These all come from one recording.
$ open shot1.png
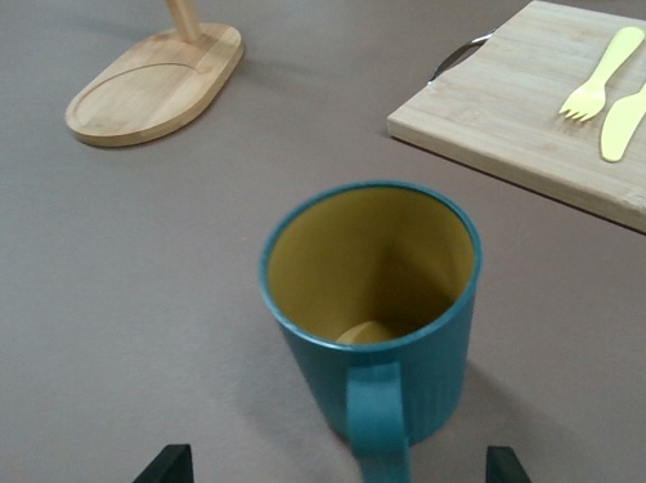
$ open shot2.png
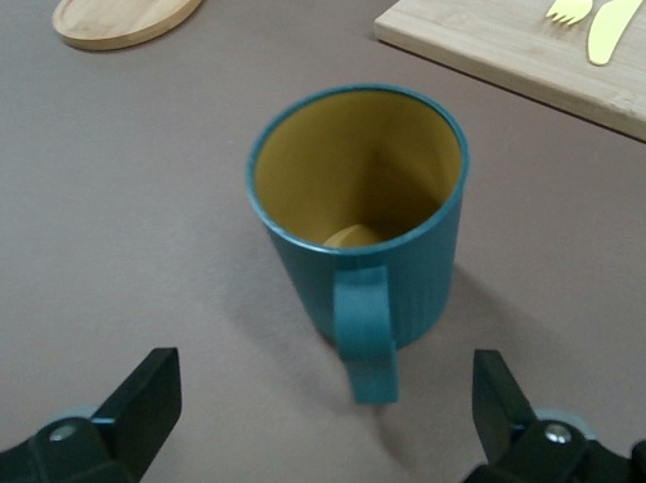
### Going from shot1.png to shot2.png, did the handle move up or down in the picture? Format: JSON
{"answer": "up"}

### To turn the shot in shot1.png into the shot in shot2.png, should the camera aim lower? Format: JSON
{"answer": "yes"}

